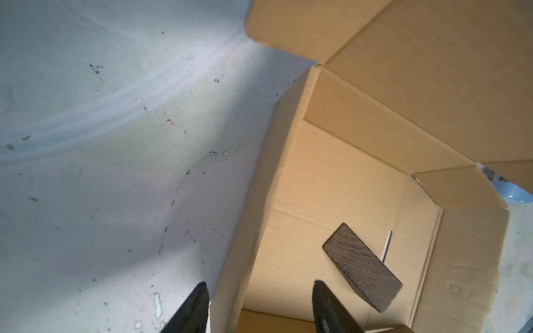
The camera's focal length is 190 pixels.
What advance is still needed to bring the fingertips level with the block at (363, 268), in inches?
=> 2.1 in
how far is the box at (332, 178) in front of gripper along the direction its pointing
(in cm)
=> 8.4 cm
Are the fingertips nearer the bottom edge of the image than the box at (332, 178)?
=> yes
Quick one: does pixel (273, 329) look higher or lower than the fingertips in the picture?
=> lower
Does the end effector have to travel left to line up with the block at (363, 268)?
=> no
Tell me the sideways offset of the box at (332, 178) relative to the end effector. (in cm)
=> 6.5 cm right
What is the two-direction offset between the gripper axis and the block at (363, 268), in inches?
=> 3.7 in right, then 1.9 in down
